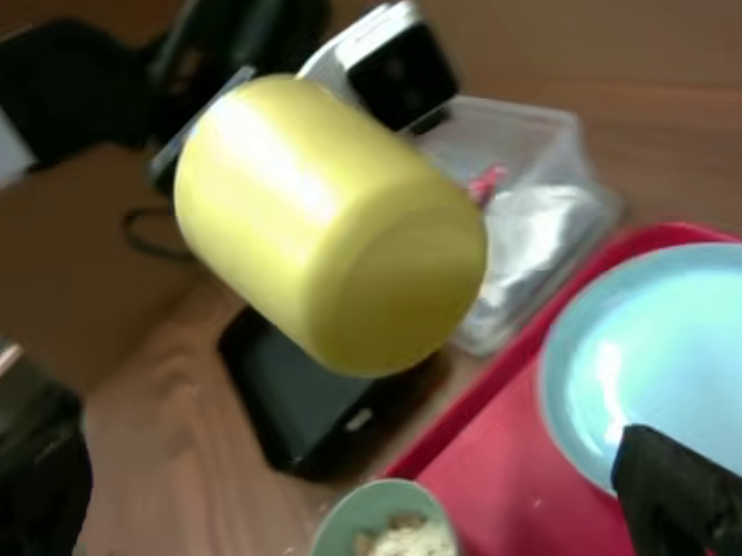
| the white napkin seen at x=538, y=223 left/right from fingers | Right by 15.2 cm. |
